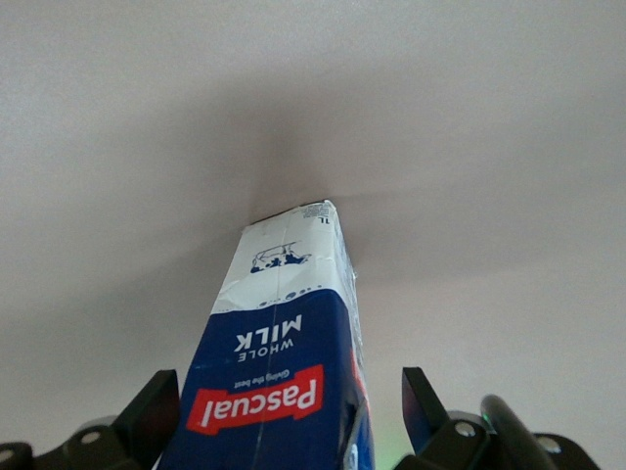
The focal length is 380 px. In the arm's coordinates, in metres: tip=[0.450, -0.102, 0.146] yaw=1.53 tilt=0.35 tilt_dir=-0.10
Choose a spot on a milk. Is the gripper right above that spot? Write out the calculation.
Milk: pixel (285, 344)
Spot straight below the gripper: (303, 227)
Offset right in the picture ≈ -0.002 m
Offset up in the picture ≈ 0.019 m (as if seen from straight overhead; perspective puts the point's pixel below the landing spot)
Picture right, in the arm's axes = (cos(yaw), sin(yaw)) = (cos(1.53), sin(1.53)) = (0.041, 0.999)
Picture up, in the arm's axes = (-sin(yaw), cos(yaw)) = (-0.999, 0.041)
Move = offset right × picture right + offset up × picture up = -0.002 × (0.041, 0.999) + 0.019 × (-0.999, 0.041) = (-0.019, -0.001) m
New position = tip + move = (0.450, -0.102) + (-0.019, -0.001) = (0.431, -0.103) m
Length of the move = √((-0.019)² + (-0.001)²) = 0.019 m
Lined up (within 0.02 m)? 0.019 < 0.02, so yes
